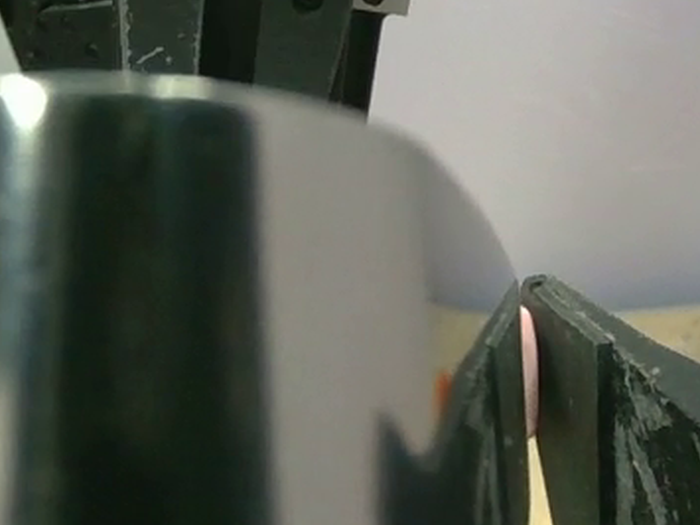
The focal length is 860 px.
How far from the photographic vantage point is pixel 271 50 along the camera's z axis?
0.213 meters

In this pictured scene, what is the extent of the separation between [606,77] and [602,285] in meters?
0.214

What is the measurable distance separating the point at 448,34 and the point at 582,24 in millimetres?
108

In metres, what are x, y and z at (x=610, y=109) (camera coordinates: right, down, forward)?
(0.222, -0.131, 0.728)

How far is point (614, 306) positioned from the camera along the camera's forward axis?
2.765 feet

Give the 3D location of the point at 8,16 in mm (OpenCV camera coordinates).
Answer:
(-137, -98, 333)

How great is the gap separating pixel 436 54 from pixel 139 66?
1.728ft

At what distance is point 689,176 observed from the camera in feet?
2.490

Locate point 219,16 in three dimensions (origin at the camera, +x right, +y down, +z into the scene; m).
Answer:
(-0.034, -0.064, 0.218)

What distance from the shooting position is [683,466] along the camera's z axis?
0.082 m

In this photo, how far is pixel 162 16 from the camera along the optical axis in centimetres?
20.5

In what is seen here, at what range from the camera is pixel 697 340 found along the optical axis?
2.443 feet

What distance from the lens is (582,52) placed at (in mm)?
699

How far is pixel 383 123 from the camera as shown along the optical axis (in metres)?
0.722

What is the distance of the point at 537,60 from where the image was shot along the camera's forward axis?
706mm
